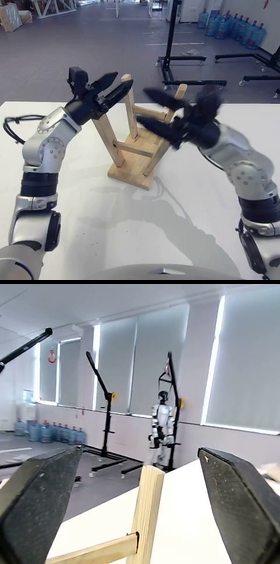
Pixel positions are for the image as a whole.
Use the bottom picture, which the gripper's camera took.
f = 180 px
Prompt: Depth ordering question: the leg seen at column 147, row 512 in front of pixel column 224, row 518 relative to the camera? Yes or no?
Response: no

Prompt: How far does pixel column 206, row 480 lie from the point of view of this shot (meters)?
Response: ~0.087 m

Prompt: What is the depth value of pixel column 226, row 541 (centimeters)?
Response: ~6.6 cm

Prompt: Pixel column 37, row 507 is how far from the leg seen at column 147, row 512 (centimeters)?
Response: ~10.4 cm

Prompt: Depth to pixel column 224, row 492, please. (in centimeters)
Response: ~6.9 cm

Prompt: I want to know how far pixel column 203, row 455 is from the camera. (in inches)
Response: ~3.6 in

